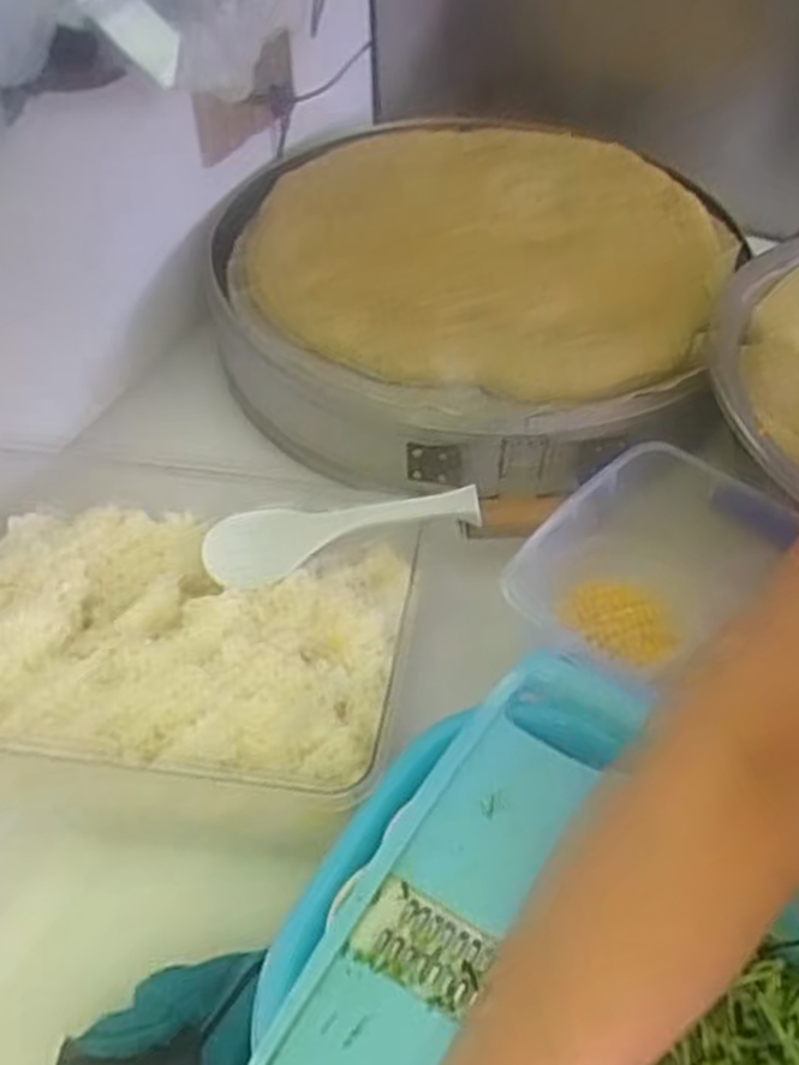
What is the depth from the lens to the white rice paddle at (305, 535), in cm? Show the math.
Edges: (201, 562), (477, 493)
Real span across the view ~ 20.1 cm
Apparent span = sqrt((477 - 201)**2 + (562 - 493)**2) = 284 px
Focal length ~ 950 px
Distance = focal length * real span / apparent span = 950 * 20.1 / 284 = 67.2 cm
